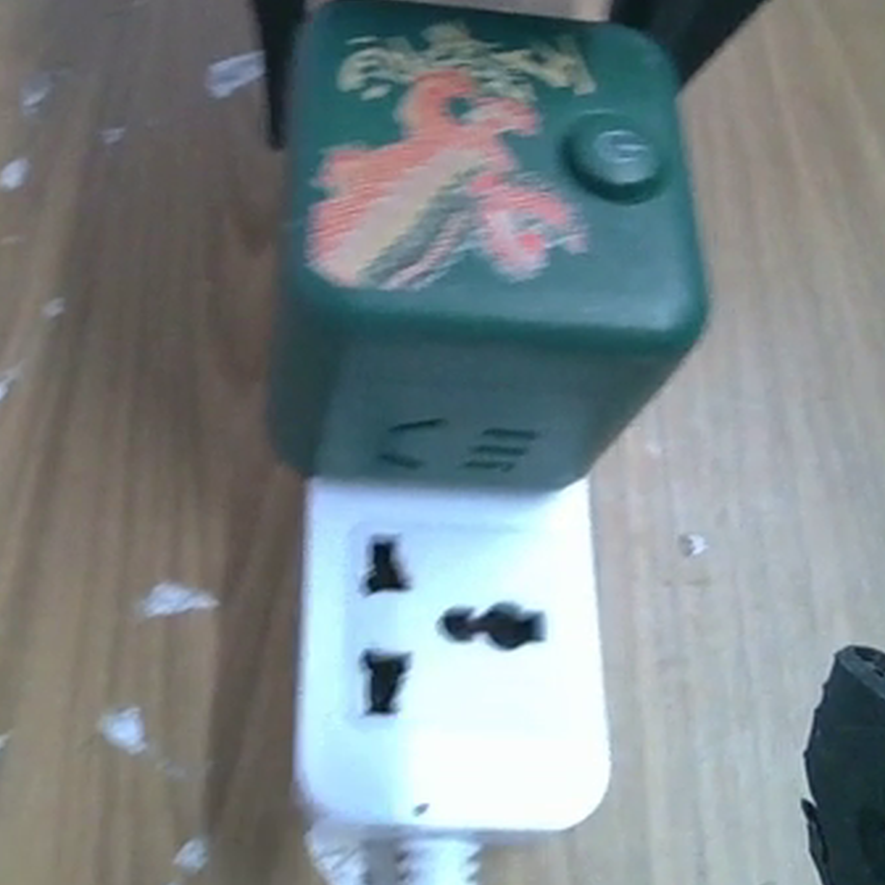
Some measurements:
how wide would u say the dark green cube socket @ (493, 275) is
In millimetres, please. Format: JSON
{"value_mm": 54}
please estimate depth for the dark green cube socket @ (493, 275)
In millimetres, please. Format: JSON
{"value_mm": 130}
